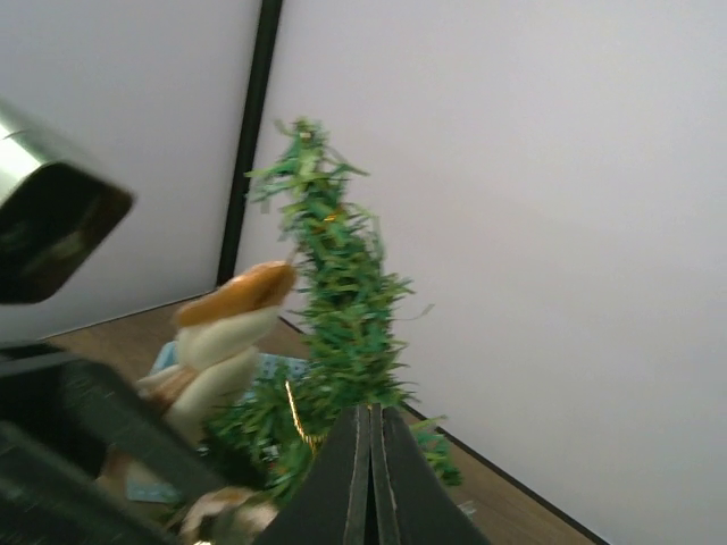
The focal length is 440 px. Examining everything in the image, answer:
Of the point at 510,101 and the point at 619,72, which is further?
the point at 510,101

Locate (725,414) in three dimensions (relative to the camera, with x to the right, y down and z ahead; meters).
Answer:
(0.452, 0.177, 0.545)

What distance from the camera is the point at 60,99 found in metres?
0.62

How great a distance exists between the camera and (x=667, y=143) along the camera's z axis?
524mm

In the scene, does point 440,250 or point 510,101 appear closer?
point 510,101

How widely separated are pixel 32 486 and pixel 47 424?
0.05m

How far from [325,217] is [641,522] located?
734 mm

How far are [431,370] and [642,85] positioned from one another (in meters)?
0.52

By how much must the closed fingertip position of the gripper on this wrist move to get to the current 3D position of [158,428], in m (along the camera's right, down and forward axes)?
(-0.062, 0.012, 0.037)

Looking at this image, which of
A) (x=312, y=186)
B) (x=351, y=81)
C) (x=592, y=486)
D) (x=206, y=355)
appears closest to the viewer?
(x=312, y=186)

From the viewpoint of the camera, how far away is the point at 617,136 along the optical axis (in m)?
0.55

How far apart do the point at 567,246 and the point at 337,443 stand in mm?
612

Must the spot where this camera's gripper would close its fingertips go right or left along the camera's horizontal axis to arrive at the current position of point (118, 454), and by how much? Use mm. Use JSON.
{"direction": "left", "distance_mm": 76}

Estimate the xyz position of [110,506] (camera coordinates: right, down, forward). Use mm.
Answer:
(-52, 49, 92)

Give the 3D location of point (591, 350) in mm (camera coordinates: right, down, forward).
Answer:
(323, 109, 618)

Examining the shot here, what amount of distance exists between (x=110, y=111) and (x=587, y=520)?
0.97 m

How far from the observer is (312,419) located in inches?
6.85

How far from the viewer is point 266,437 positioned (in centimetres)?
18.3

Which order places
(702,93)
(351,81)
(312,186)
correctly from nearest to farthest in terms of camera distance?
(312,186) → (702,93) → (351,81)

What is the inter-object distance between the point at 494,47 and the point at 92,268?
0.74 m

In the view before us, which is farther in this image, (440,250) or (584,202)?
(440,250)

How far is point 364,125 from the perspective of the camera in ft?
2.47

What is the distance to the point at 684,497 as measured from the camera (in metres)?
0.59

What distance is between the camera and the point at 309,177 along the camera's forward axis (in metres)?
0.14

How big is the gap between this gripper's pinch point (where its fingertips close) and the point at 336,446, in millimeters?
24

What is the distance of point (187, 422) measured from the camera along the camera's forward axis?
0.18 m

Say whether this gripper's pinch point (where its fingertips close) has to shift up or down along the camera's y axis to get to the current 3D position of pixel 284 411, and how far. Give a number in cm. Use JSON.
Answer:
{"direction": "down", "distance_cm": 2.2}
